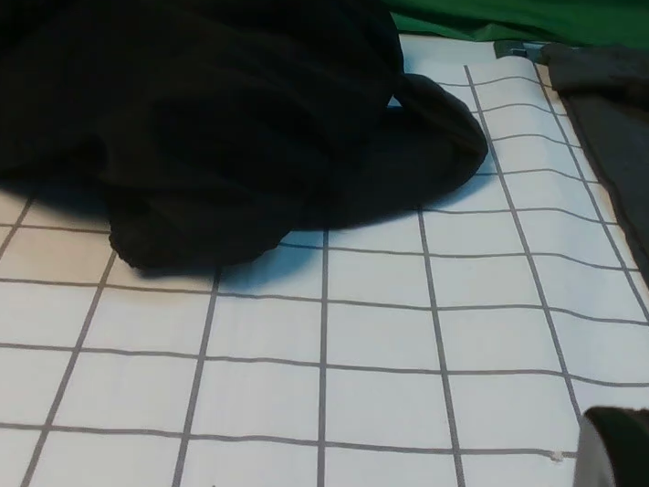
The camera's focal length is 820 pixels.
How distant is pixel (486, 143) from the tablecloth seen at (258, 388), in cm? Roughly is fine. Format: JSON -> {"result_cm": 21}
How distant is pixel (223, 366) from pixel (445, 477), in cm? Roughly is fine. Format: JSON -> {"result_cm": 9}
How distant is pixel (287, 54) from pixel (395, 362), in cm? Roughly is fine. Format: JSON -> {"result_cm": 14}
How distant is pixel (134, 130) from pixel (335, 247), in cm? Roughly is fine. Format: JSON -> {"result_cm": 12}
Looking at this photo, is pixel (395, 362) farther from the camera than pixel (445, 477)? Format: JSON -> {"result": true}
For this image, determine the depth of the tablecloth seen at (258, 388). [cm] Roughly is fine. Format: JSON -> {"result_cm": 31}
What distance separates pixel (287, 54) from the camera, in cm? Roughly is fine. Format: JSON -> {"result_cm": 36}
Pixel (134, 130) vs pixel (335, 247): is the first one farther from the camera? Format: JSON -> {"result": false}
